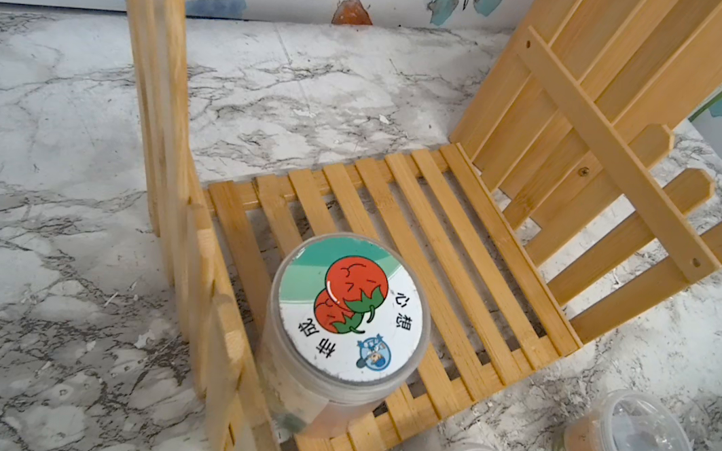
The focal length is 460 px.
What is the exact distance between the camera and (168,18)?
0.12 m

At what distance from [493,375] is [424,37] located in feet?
1.34

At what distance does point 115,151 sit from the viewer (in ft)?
1.18

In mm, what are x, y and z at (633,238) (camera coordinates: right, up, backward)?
(190, -8, -314)

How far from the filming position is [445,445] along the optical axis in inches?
12.36

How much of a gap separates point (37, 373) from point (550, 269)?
405mm

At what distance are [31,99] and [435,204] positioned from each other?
0.34 m

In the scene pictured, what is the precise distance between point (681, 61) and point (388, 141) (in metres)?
0.24

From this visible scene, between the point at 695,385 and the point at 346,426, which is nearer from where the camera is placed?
the point at 346,426

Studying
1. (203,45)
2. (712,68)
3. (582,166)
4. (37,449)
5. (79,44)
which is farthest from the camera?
(203,45)

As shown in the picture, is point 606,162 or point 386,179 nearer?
point 606,162

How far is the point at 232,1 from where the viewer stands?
0.49m

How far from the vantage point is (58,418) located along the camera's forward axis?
0.845 ft

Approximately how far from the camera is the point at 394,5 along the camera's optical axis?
566 mm

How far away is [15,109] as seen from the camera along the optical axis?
13.89 inches

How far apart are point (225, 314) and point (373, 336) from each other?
94 mm

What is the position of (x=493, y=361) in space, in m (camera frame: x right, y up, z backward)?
(0.099, -0.095, -0.337)

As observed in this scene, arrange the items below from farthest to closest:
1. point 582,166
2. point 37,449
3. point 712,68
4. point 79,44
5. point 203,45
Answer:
point 203,45, point 79,44, point 582,166, point 712,68, point 37,449

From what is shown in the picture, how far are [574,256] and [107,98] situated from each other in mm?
447

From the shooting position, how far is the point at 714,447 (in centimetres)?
38.0

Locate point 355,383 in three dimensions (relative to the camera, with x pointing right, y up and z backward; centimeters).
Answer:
(-0.2, -6.7, -20.6)

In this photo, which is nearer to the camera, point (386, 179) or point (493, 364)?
point (493, 364)

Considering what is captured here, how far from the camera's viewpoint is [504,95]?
0.40 m
